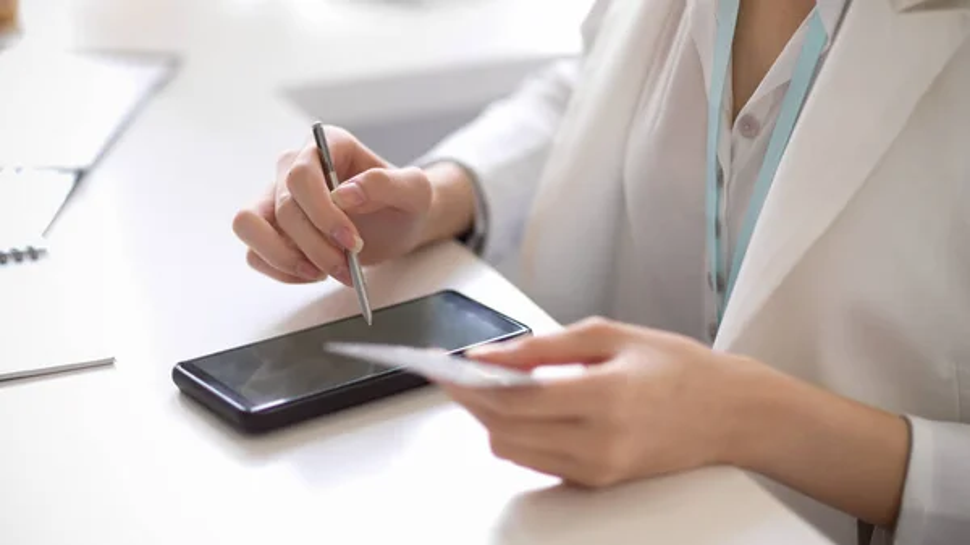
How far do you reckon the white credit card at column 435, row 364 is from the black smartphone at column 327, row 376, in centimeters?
12.8 cm or so.
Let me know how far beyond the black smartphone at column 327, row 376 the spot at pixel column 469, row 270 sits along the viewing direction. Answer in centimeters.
I'd say 14.1 cm.
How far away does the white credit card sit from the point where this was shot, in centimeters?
Roughly 71.4 cm.
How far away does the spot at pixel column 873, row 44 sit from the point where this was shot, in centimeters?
Around 89.0 cm.
